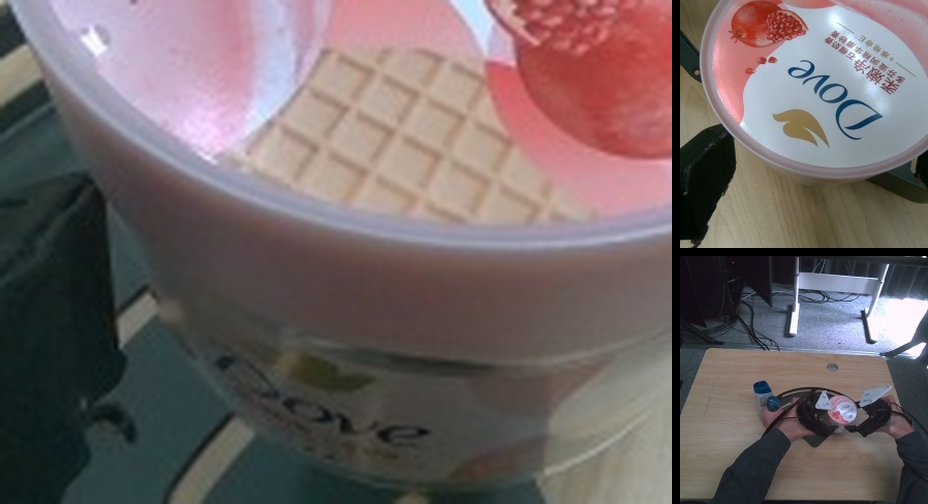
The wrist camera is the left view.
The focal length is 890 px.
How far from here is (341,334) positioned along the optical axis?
7.7 cm

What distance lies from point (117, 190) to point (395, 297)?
29 millimetres

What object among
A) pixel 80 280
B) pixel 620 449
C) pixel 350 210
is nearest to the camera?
pixel 350 210

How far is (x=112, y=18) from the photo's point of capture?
7.4 centimetres

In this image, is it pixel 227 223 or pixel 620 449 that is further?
pixel 620 449

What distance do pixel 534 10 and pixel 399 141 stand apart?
0.055ft

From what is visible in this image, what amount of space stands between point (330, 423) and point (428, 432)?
0.01 metres

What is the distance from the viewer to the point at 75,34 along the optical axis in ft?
0.24

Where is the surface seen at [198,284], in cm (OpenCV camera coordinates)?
(-1.3, 0.3, 8.4)

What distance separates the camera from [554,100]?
68 millimetres

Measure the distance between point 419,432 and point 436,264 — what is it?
35 millimetres

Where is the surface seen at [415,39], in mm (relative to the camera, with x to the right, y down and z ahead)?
(7, -17, 71)

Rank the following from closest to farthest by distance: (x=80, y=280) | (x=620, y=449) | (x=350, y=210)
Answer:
(x=350, y=210) < (x=80, y=280) < (x=620, y=449)

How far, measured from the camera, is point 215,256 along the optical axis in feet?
0.25

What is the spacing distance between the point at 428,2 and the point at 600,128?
0.059 ft

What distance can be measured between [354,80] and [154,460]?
0.502 feet

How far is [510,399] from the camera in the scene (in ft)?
0.28

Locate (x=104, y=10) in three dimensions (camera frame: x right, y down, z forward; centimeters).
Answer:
(-1.9, -2.0, 7.4)

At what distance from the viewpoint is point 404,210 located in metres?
0.07

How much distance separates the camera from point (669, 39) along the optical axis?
70 millimetres

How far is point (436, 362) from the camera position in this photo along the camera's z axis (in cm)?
7.8

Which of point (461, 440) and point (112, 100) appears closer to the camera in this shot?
point (112, 100)
